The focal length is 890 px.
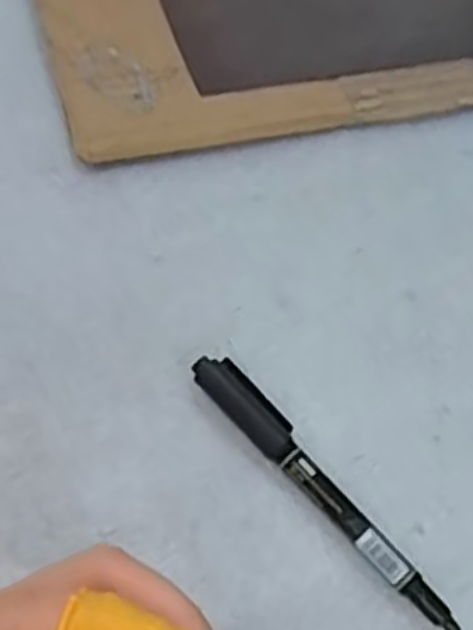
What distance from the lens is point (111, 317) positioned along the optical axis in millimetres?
348

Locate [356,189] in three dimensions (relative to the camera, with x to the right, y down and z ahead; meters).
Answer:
(0.052, -0.055, 0.386)

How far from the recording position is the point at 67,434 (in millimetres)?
326

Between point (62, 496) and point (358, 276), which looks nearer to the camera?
point (62, 496)

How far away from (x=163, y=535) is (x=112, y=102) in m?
0.19

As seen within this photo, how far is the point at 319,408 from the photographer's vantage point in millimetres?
341

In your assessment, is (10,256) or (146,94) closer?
(10,256)

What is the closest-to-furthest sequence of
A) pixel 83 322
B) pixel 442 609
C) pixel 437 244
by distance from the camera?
pixel 442 609, pixel 83 322, pixel 437 244

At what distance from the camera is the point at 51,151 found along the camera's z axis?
37.3cm

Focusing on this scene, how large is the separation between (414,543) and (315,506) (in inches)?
1.52

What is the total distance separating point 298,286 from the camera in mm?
365

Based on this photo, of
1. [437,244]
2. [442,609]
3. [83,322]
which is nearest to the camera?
[442,609]

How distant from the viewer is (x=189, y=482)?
322mm

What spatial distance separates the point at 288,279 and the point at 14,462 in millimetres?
131

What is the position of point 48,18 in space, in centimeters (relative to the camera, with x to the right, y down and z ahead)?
(-8.5, -13.4, 39.6)

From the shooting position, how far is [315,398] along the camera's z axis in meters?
0.34

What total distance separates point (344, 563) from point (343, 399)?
61 mm

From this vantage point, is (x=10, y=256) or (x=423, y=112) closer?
(x=10, y=256)

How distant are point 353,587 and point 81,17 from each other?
0.27 m

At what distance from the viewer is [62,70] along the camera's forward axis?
0.39 metres

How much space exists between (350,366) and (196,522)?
0.284 feet

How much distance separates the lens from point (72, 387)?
0.34 m

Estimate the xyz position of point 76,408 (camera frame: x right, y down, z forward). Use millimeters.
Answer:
(-60, 35, 332)
